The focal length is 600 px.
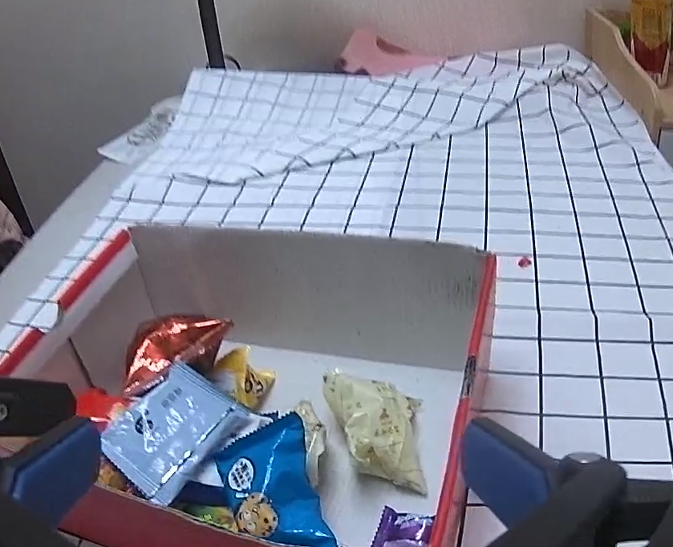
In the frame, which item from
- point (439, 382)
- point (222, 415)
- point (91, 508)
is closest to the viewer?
point (91, 508)

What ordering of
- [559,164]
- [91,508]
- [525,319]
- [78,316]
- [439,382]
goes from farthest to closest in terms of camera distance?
1. [559,164]
2. [525,319]
3. [439,382]
4. [78,316]
5. [91,508]

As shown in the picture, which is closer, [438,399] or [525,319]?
[438,399]

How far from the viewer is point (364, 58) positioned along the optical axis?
96.8 centimetres

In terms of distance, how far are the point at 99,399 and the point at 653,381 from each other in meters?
0.390

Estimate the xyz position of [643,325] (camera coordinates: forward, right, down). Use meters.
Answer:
(0.442, 0.252, 0.041)

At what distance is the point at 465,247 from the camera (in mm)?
370

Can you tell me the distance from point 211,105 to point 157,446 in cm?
65.7

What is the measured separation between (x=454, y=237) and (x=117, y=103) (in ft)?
2.755

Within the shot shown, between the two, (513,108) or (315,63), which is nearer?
(513,108)

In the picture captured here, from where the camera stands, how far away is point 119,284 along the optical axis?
1.440ft

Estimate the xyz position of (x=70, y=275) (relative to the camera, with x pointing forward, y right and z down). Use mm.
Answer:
(597, -284, 1)

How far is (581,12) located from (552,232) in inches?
23.26

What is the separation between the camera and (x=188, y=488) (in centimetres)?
34.1

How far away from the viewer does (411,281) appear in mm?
399

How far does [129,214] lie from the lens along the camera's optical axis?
68.6 centimetres

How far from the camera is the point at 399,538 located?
1.059ft

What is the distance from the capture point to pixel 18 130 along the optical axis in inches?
46.59

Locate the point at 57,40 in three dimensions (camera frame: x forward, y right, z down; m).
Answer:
(1.047, -0.554, -0.476)

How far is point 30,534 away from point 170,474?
11.06 inches

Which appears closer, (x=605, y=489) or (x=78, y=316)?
(x=605, y=489)

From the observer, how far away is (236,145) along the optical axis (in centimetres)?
80.0

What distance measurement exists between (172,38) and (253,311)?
2.558ft
